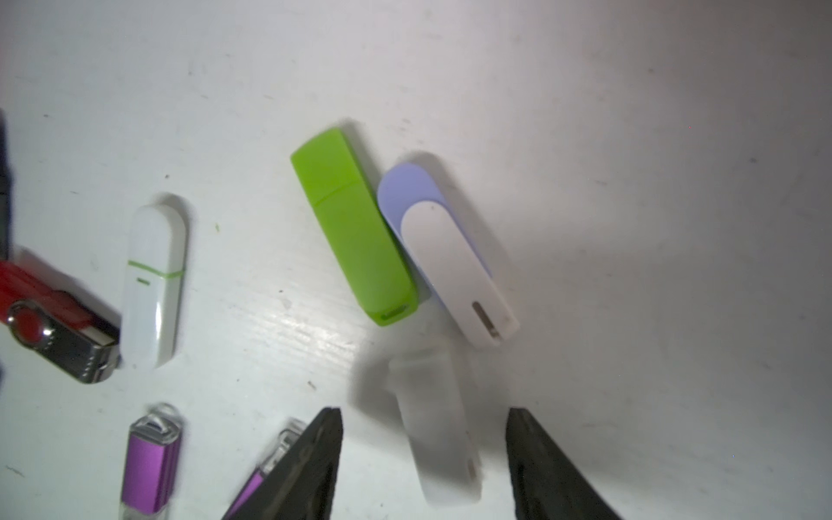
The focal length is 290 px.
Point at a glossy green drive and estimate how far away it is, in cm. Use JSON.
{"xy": [325, 163], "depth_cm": 8.6}
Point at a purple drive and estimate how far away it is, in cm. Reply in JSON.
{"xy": [154, 439], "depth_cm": 11.0}
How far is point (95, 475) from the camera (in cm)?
12.5
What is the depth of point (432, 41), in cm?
8.5
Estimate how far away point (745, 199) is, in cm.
8.4
